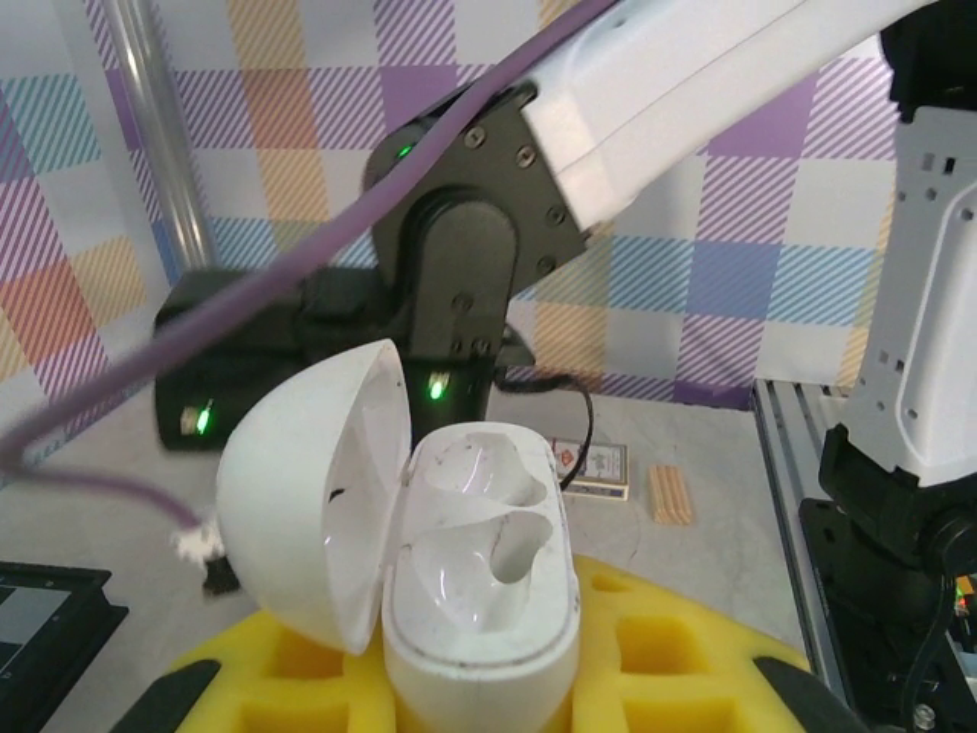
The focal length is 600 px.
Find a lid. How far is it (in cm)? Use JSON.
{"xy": [313, 461], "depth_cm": 5.8}
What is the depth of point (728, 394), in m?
0.724
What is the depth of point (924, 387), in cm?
30.5
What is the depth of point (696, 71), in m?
0.192
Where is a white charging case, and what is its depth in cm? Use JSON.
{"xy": [344, 526], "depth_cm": 6.4}
